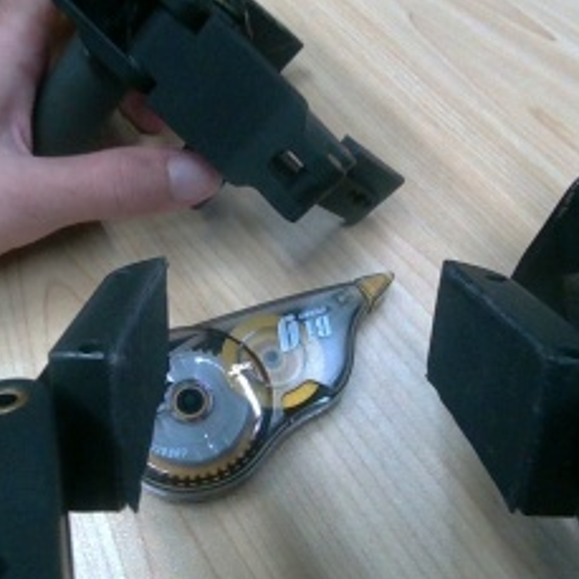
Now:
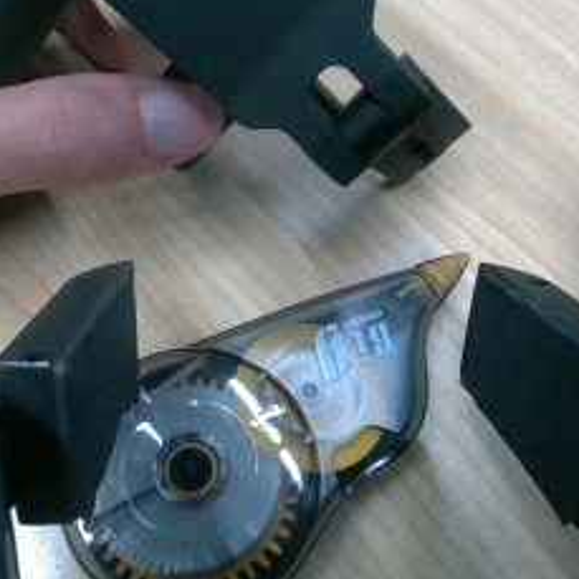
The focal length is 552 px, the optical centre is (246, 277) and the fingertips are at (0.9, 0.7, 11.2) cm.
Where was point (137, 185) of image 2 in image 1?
[165, 219]
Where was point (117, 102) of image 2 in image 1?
[154, 165]
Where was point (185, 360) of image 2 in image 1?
[190, 335]
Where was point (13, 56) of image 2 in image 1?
[88, 133]
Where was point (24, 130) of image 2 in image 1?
[95, 182]
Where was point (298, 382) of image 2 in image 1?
[264, 351]
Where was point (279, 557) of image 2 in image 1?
[242, 459]
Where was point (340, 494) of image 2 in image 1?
[285, 422]
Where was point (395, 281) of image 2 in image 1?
[338, 289]
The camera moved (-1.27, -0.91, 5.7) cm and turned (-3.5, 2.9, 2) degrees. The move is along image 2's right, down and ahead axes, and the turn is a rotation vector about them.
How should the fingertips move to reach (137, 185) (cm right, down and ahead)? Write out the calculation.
Match in image 1: (165, 219)
Lens distortion: small
Without the rotation = (165, 219) rotated by (3.5, -2.9, -2) degrees = (133, 187)
Parallax in x = 133 - 137 = -4 px, too small to triangulate
Depth ~ 15.3 cm
Right of the camera = (x - centre x) * depth / focal length = (137 - 246) * 15.3 / 552 = -3.0 cm
Down from the camera = (y - centre y) * depth / focal length = (185 - 277) * 15.3 / 552 = -2.6 cm
Offset = (right, down, depth) - fingertips = (-3.0, -2.6, 15.3) - (0.9, 0.7, 11.2) = (-3.9, -3.3, 4.1) cm
Is that point where the fingertips would close? no
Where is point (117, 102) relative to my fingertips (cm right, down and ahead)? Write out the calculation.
Match in image 1: (154, 165)
Lens distortion: small
Without the rotation = (154, 165) rotated by (3.5, -2.9, -2) degrees = (119, 132)
Parallax in y = 132 - 102 = 30 px
Pixels from centre = 132 - 277 = -145 px
Depth = (focal length * move down - pixels from centre * move ahead) / parallax = (552 * (-0.91) - (-145) * 5.7) / 30 = (-502.32 - (-826.5)) / 30 = 324.18 / 30 = 10.8 cm
Right of the camera = (x - centre x) * depth / focal length = (117 - 246) * 10.8 / 552 = -2.5 cm
Down from the camera = (y - centre y) * depth / focal length = (102 - 277) * 10.8 / 552 = -3.4 cm
Offset = (right, down, depth) - fingertips = (-2.5, -3.4, 10.8) - (0.9, 0.7, 11.2) = (-3.4, -4.1, -0.4) cm
Is that point where the fingertips would close? no
